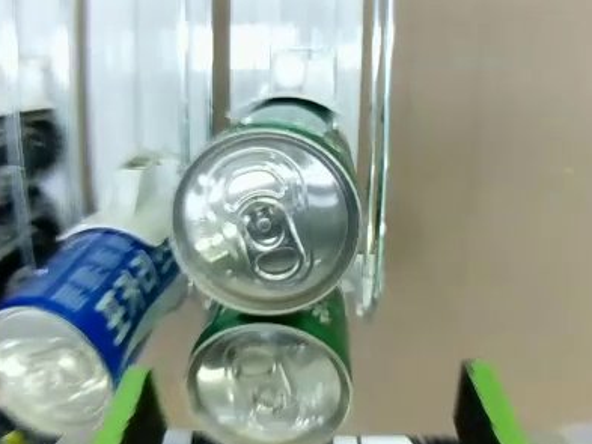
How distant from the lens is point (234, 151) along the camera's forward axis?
0.140 m

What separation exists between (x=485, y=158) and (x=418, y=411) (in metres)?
0.166

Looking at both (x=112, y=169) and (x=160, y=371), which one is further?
(x=160, y=371)

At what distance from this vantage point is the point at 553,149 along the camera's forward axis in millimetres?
271

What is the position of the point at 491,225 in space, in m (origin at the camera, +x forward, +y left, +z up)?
(0.287, -0.107, -0.002)

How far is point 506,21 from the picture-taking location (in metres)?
0.250

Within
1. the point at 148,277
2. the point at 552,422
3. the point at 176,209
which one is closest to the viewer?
the point at 176,209

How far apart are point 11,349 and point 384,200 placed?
19.4 cm

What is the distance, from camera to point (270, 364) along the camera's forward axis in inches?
6.15

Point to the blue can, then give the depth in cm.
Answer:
[88,310], 16.8 cm

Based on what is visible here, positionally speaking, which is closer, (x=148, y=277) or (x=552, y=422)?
(x=148, y=277)

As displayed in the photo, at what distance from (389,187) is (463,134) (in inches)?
1.86

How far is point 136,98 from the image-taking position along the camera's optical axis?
26.7cm

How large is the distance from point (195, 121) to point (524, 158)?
0.173 metres

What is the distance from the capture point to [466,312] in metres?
0.306

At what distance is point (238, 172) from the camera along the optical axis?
0.460ft

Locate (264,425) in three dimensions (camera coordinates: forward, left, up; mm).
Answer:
(162, 10, -63)

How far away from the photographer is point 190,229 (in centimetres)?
14.4
